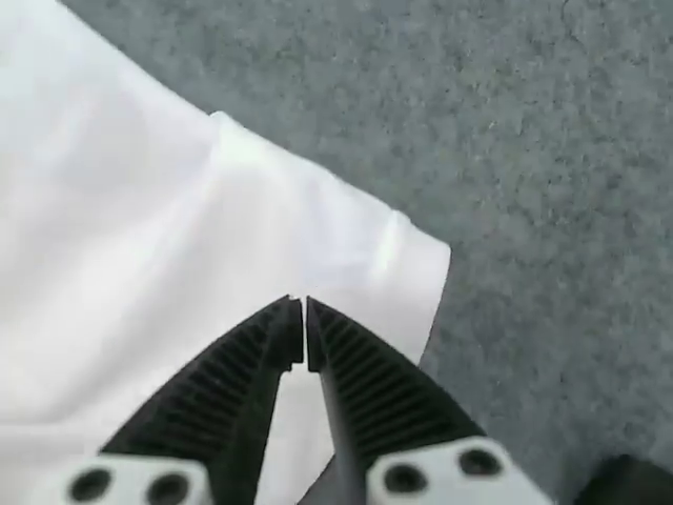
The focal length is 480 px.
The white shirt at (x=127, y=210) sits 0.18 m from the camera.
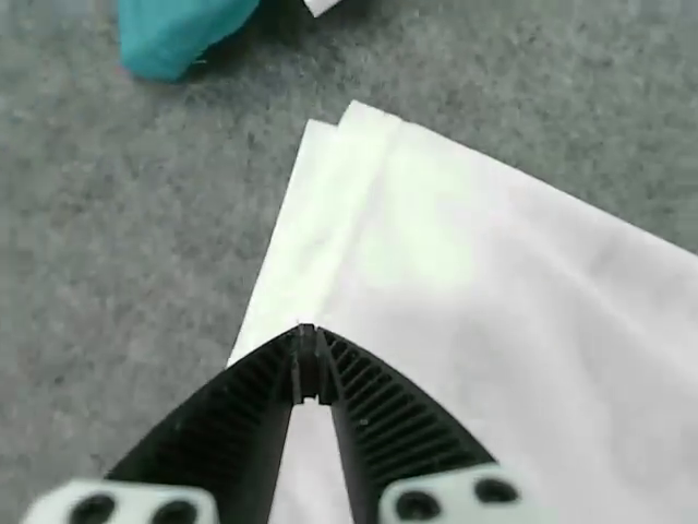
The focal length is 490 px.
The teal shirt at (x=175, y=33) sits 0.13 m from the camera.
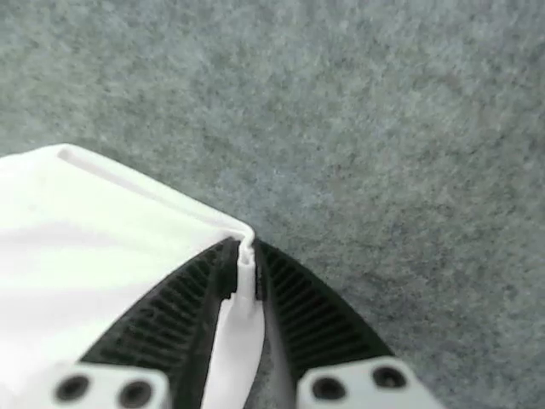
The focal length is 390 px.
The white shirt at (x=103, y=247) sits 0.12 m from the camera.
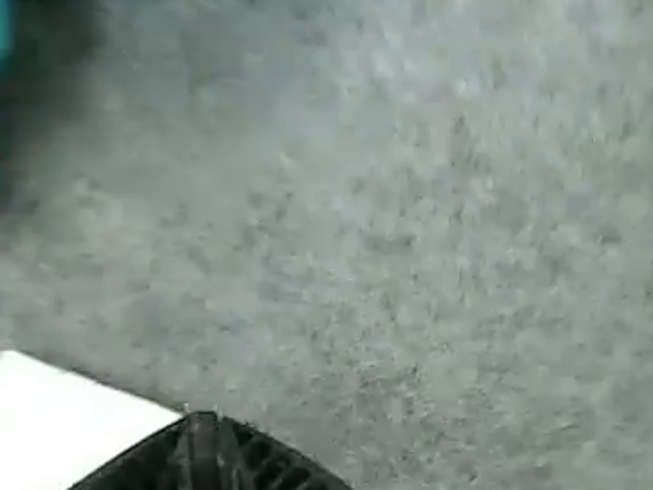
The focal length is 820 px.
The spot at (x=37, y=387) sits 0.15 m from the camera.
